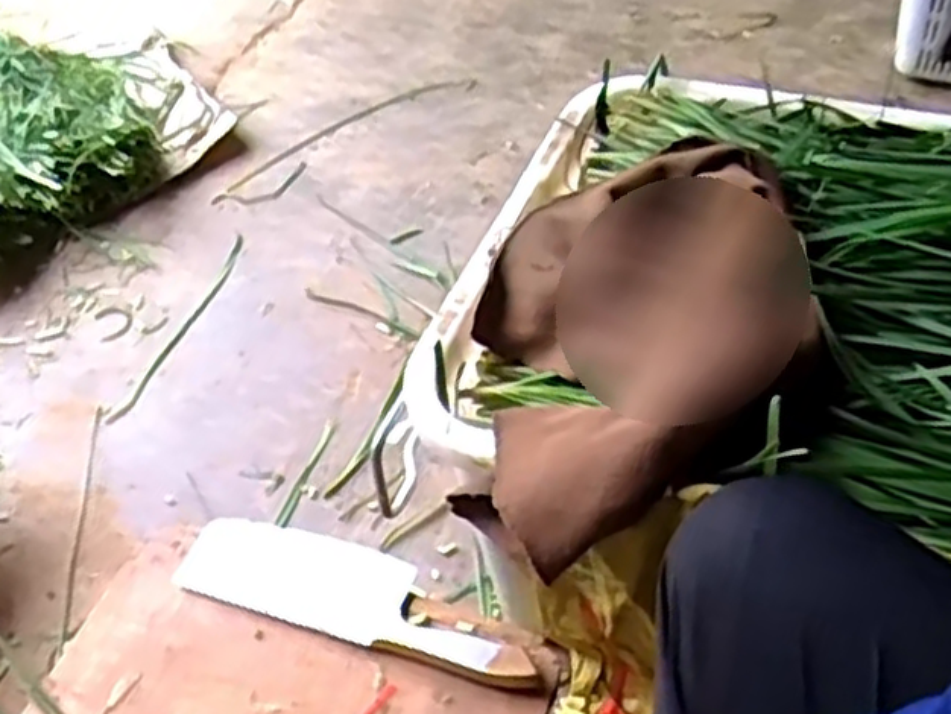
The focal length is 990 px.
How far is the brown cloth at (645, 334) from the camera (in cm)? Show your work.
Edge pixels: (449, 501), (804, 257)
Physical size across the line of sight ≈ 31.9 cm
Size in pixels = √((804 − 449)² + (501 − 257)²) = 431 px
Depth = focal length × physical size / size in pixels = 990 × 31.9 / 431 = 73.3 cm
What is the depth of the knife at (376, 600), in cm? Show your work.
Edge pixels: (182, 558), (537, 672)
Physical size across the line of sight ≈ 26.8 cm
Size in pixels = √((537 − 182)² + (672 − 558)²) = 373 px
Depth = focal length × physical size / size in pixels = 990 × 26.8 / 373 = 71.1 cm
